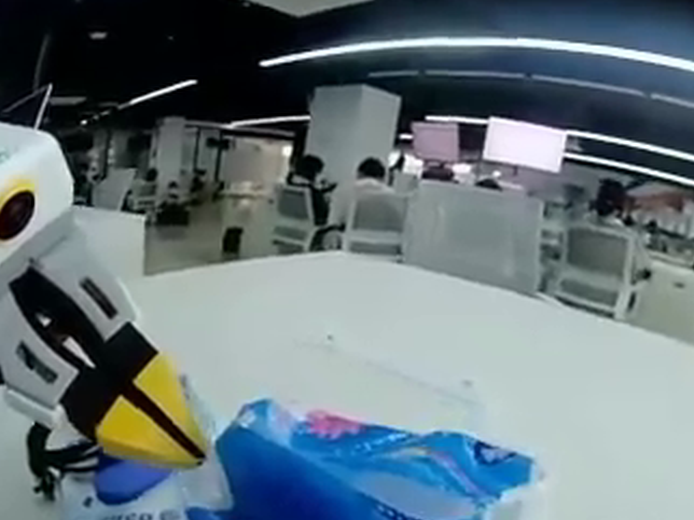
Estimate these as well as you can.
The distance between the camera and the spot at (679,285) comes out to 2.3 m.
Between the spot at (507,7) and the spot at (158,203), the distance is 4.3 m.
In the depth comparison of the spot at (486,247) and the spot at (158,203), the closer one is the spot at (486,247).
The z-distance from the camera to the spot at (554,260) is 2.5 m.
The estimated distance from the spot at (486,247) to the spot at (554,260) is 1.2 m.
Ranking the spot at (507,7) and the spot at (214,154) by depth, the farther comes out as the spot at (214,154).
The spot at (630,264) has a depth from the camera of 2.2 m.
